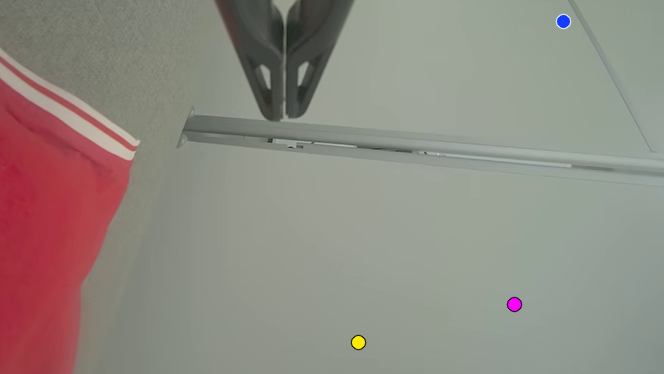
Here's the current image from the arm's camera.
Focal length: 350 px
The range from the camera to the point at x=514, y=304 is 65.5 cm.
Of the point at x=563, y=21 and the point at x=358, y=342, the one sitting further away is the point at x=563, y=21.
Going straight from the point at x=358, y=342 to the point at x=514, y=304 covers 27.3 cm.
